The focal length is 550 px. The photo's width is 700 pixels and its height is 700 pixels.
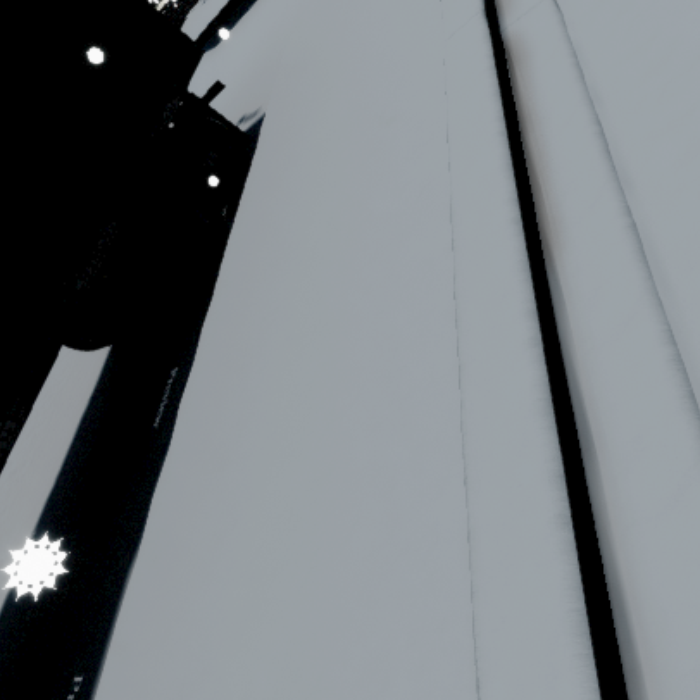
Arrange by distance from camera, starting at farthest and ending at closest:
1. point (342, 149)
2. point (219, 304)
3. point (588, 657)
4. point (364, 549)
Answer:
point (219, 304), point (342, 149), point (364, 549), point (588, 657)

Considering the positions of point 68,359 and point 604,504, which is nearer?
point 604,504

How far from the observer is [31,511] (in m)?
7.24

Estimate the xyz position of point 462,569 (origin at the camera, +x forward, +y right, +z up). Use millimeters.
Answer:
(1938, 388, -721)

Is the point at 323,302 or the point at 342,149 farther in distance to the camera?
the point at 342,149

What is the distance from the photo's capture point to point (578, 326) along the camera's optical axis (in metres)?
2.16

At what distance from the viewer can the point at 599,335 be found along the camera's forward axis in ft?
6.80

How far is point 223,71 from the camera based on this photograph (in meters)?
11.6

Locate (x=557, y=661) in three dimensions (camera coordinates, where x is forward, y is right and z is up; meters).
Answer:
(1.58, 0.57, -0.83)

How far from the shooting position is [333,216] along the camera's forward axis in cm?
374

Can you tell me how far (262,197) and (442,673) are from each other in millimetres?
4014

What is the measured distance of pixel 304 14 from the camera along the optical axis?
6.89m

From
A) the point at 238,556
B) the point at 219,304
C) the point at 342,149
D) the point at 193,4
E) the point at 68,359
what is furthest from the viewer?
the point at 193,4

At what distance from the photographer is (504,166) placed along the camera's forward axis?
2577 mm

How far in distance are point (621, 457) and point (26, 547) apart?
210cm

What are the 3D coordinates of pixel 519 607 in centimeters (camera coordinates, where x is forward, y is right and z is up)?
(171, 51, -75)

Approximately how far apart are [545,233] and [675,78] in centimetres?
97

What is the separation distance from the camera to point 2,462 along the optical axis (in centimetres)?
432

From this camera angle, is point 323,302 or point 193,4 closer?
point 323,302

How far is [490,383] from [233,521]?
1.69 m

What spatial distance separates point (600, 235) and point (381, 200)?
1.47m

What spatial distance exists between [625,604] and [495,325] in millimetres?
1025

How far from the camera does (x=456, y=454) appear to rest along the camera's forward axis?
7.06 feet
